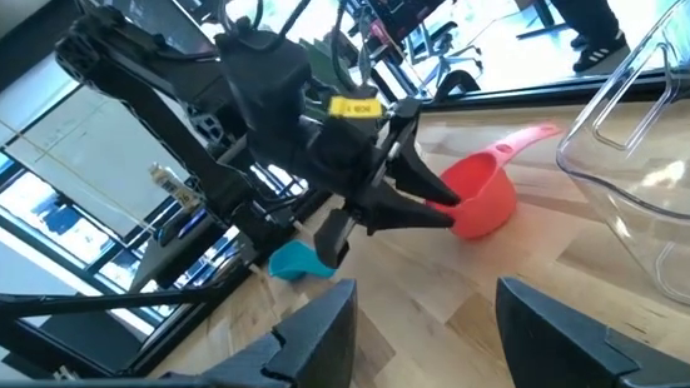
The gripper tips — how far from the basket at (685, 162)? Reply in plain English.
28.1 cm from the fingertips.
